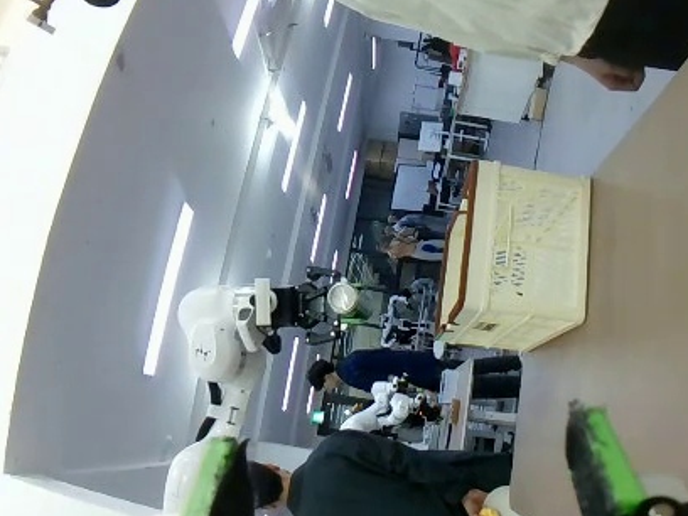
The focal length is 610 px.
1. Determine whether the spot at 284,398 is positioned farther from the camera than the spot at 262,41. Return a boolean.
true
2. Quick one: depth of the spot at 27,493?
6.6 feet
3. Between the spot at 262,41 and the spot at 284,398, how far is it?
9.7 feet
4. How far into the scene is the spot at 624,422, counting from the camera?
2.2 feet
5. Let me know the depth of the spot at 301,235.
16.1 feet
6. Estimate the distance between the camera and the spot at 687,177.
2.0 feet
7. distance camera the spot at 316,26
16.4 feet
